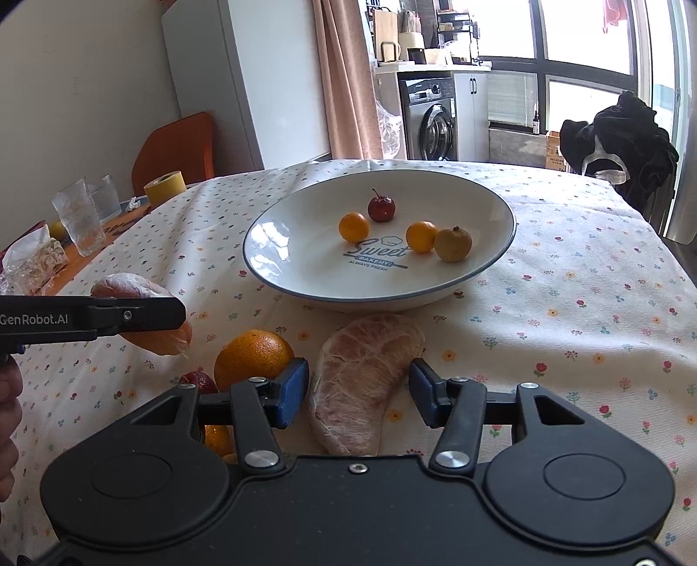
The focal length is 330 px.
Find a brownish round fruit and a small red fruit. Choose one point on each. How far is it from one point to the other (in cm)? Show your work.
Brownish round fruit: at (451, 244), depth ≈ 21.8 cm
Small red fruit: at (381, 209), depth ≈ 28.4 cm
Offset across the image ≈ 5.9 cm
Depth offset = 28.4 − 21.8 = 6.6 cm
Total distance = √(offset across the image² + depth offset²) = √(5.9² + 6.6²) = 8.9 cm
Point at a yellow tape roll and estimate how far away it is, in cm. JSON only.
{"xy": [165, 187], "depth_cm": 48.4}
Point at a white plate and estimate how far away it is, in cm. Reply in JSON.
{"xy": [296, 250], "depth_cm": 26.5}
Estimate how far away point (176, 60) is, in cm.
91.1
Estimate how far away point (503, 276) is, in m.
0.22
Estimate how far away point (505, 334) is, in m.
0.17
